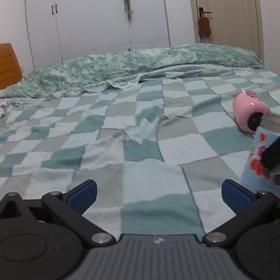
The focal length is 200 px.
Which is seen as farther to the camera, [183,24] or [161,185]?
[183,24]

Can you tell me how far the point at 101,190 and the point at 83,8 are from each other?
224.8 centimetres

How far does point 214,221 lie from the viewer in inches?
8.51

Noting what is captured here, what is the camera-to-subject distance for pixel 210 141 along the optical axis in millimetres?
386

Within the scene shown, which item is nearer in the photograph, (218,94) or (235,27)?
(218,94)

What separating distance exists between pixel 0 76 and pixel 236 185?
1.972 meters

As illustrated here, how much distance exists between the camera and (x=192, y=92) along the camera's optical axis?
734 mm

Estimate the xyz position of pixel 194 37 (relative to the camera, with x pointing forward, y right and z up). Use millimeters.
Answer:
(1925, 590, 1149)

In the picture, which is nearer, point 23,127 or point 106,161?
point 106,161

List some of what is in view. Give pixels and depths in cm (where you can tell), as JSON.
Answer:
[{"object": "folded quilt", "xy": [134, 68], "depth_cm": 102.2}, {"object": "checked bedspread", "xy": [134, 125]}]

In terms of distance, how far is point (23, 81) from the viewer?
1.166m

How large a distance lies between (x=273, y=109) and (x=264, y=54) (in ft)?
7.018

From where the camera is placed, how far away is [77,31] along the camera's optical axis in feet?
6.328

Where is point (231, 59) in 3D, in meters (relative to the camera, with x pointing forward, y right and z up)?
(0.969, 0.522, 0.462)

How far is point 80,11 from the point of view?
1.813 meters

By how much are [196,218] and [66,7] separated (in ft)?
8.043

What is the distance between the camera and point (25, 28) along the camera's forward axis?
184.3cm

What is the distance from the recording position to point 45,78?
1115 mm
